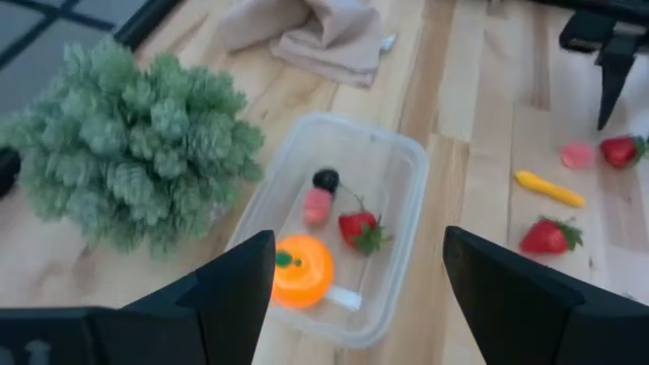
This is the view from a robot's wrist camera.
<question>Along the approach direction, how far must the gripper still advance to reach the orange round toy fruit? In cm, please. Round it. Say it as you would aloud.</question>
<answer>Ten centimetres</answer>
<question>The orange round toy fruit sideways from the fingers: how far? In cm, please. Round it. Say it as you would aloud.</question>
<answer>Three centimetres to the left</answer>
